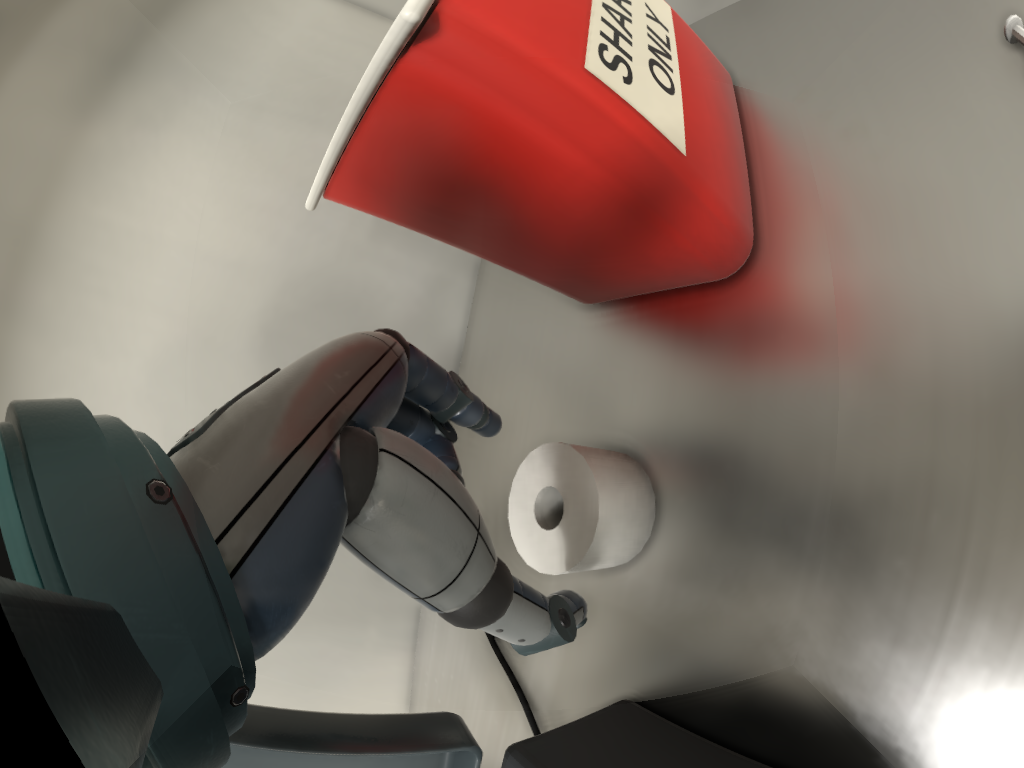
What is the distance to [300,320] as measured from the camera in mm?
284

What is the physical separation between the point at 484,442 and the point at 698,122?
0.808ft

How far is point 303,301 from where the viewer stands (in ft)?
0.935

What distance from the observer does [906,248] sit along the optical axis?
0.330 ft

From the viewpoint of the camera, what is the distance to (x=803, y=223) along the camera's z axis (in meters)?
0.140

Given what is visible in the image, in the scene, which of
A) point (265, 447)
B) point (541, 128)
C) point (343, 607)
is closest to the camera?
point (265, 447)

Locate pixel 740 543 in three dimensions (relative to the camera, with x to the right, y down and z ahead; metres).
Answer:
(0.091, 0.064, 0.140)

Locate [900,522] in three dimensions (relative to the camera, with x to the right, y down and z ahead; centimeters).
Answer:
(13.1, 4.7, 9.1)

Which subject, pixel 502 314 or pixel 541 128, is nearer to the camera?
pixel 541 128

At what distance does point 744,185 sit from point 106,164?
0.425 meters

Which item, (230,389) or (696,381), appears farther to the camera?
(230,389)

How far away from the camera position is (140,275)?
0.208 metres

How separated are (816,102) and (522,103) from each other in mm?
165

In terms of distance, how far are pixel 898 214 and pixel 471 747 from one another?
0.261 meters

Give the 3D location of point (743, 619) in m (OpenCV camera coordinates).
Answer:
(0.092, 0.093, 0.129)

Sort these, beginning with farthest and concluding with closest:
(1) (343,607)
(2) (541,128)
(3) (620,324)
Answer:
(1) (343,607) > (3) (620,324) > (2) (541,128)

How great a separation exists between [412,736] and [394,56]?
212 mm

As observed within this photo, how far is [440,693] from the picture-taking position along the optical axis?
0.281 metres

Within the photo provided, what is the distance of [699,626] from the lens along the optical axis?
0.143 m

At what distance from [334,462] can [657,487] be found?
0.151 meters

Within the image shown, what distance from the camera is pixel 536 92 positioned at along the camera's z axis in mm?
91

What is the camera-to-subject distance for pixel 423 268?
34.4cm

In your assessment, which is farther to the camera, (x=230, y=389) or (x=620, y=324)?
(x=230, y=389)
